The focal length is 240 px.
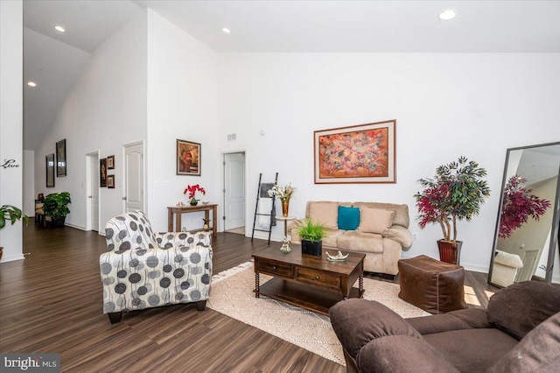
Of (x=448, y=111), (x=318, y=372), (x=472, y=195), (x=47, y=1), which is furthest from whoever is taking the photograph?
(x=47, y=1)

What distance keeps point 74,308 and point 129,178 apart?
349 cm

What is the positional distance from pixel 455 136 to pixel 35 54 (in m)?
9.87

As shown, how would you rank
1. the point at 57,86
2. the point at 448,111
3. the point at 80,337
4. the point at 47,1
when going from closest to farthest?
the point at 80,337 < the point at 448,111 < the point at 47,1 < the point at 57,86

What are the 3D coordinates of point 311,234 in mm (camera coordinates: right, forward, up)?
(351, 2670, -525)

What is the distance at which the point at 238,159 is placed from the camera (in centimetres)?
666

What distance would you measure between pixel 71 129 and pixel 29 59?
1898mm

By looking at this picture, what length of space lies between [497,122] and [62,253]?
24.1 feet

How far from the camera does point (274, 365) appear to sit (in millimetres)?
1690

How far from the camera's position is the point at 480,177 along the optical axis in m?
3.45

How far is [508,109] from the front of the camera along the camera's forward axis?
11.0ft

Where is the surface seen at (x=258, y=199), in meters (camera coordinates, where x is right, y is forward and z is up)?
(-0.49, 5.54, -0.29)

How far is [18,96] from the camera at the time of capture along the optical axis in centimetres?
413

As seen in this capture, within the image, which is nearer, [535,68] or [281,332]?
[281,332]

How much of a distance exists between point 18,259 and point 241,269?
150 inches

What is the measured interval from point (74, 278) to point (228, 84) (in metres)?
4.92

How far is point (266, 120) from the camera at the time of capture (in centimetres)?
545

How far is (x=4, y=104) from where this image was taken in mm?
3963

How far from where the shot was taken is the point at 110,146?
583cm

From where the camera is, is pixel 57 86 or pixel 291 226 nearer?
pixel 291 226

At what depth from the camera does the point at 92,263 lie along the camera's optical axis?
3789 millimetres

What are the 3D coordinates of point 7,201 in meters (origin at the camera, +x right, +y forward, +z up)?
(-4.52, 4.02, -0.25)
